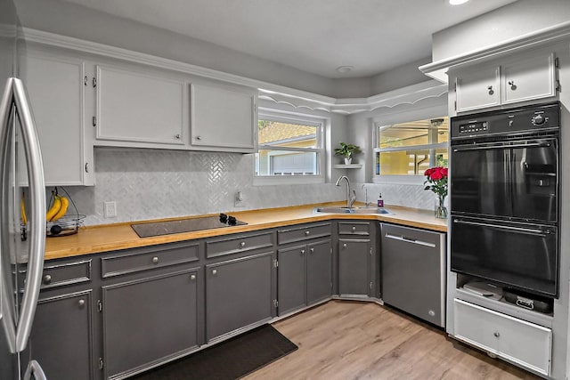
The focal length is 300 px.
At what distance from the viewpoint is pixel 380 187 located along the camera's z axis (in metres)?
3.69

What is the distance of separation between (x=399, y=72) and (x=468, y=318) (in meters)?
2.54

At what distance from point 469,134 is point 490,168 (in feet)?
0.94

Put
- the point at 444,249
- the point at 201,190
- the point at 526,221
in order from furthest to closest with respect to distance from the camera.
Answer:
the point at 201,190 > the point at 444,249 > the point at 526,221

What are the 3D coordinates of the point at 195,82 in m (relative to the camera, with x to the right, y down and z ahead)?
(-0.74, -0.89, 2.47)

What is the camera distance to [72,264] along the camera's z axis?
1675mm

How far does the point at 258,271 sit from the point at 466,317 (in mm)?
1619

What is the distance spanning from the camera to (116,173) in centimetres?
238

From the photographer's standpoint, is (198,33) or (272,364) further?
(198,33)

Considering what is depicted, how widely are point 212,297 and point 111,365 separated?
70 centimetres

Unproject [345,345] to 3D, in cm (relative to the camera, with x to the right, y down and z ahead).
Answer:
(47, 121, 230)

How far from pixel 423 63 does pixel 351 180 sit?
1602mm

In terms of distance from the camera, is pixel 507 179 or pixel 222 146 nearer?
pixel 507 179

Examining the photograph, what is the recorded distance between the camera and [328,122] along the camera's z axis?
389 cm

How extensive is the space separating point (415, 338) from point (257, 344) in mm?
1265

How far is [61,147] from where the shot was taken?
191cm

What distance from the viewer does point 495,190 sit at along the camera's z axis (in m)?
2.06

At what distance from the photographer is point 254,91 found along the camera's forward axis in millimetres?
2852

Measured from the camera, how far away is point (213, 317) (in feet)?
7.25

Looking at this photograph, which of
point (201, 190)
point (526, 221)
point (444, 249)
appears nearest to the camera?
point (526, 221)

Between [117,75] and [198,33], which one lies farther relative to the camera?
[198,33]

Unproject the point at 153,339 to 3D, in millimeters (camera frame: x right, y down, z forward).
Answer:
(-866, 987, 1961)

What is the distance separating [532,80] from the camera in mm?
1898
